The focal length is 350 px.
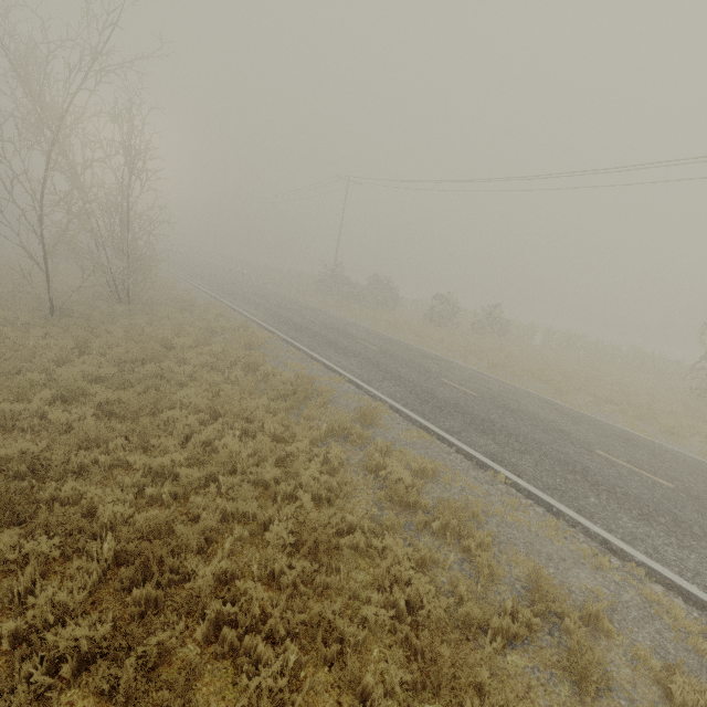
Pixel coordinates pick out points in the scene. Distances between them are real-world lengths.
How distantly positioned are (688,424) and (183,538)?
59.1 ft

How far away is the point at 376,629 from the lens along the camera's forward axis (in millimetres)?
4664

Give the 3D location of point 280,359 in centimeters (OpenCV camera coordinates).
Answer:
(-307, 25, 1480)

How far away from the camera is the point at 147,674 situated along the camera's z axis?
357cm

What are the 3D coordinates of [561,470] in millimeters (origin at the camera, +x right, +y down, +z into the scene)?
(5223, 2923, 8867)

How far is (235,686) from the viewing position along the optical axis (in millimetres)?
3947

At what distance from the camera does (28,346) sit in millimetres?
11547

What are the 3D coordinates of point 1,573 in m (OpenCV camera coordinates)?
(-4.73, 2.96, 4.75)

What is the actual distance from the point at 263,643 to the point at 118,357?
10404 millimetres

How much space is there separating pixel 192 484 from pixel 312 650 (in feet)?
11.4

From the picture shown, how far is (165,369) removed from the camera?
11.6 meters

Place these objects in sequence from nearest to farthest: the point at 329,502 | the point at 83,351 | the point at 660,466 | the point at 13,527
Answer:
1. the point at 13,527
2. the point at 329,502
3. the point at 660,466
4. the point at 83,351

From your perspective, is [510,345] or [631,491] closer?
[631,491]

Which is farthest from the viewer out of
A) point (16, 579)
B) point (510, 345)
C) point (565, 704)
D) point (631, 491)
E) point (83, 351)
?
point (510, 345)

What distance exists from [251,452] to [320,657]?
4.44m

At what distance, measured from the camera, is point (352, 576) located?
18.2 ft

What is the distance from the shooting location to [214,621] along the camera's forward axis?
4414mm

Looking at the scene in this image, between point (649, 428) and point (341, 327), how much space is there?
1526cm

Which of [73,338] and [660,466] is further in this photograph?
[73,338]

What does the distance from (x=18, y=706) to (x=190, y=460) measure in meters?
4.29

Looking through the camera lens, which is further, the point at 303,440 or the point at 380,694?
the point at 303,440

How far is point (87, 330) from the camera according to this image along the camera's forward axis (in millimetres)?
14312

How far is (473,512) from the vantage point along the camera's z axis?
6938 millimetres
